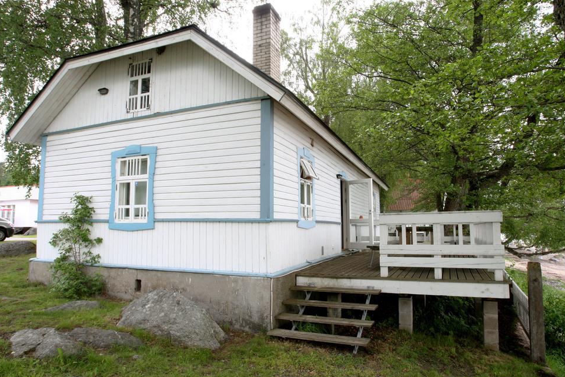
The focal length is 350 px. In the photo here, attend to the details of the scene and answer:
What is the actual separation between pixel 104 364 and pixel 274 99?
435 cm

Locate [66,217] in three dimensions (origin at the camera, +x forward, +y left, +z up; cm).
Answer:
(750, 458, -61)

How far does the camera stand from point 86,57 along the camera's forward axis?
705 centimetres

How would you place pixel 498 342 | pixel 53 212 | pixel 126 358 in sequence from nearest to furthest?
pixel 126 358 < pixel 498 342 < pixel 53 212

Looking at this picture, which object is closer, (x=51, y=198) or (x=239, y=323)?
(x=239, y=323)

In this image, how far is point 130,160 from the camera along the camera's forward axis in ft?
23.6

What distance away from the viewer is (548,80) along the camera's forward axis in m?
7.95

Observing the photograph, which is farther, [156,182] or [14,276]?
[14,276]

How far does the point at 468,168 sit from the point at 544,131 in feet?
11.9

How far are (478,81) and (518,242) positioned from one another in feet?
40.7

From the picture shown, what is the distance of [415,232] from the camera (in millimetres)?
6396

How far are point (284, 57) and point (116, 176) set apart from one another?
18.7 m

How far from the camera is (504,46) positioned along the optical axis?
1145 cm

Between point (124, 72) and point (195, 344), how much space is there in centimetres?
574

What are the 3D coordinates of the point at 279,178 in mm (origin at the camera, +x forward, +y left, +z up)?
(6172, 50, 175)

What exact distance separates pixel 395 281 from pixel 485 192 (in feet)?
30.0

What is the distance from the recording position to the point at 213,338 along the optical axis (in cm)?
510

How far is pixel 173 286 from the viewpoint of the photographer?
6.38 metres

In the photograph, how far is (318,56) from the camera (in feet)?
69.2

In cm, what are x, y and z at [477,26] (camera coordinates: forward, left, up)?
(1078, -604, 502)

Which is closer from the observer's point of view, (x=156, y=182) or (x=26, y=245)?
(x=156, y=182)

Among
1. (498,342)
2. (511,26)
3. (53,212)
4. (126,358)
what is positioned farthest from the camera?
(511,26)

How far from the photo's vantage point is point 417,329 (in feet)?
20.3
